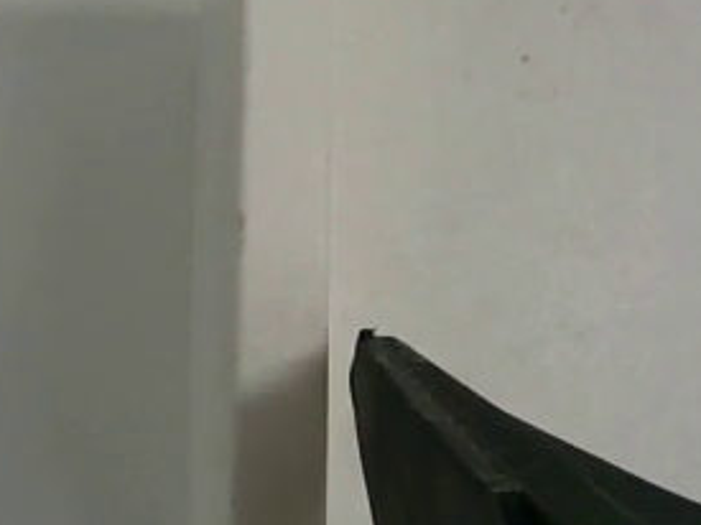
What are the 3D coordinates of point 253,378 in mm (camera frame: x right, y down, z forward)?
(-14, 17, 146)

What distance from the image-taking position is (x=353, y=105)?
186 mm

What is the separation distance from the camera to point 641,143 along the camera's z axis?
7.77 inches

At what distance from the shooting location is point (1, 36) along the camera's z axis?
41.3 centimetres

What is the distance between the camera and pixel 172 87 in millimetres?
424

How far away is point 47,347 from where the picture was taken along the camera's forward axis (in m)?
0.406

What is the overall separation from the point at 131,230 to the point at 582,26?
0.260 meters

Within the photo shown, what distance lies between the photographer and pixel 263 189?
0.147m

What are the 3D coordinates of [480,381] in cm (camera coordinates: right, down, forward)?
(2.3, 2.1, 18.9)

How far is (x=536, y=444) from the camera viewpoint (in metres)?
0.102

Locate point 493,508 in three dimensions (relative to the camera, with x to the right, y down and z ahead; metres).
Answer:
(0.011, 0.020, 0.086)

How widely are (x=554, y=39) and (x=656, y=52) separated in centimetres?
1.9

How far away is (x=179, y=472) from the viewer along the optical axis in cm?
41.1

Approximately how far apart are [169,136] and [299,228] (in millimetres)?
287

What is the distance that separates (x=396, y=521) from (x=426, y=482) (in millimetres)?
16

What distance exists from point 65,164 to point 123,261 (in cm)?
4.9

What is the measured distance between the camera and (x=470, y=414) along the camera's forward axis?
0.359ft

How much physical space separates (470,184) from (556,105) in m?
0.023
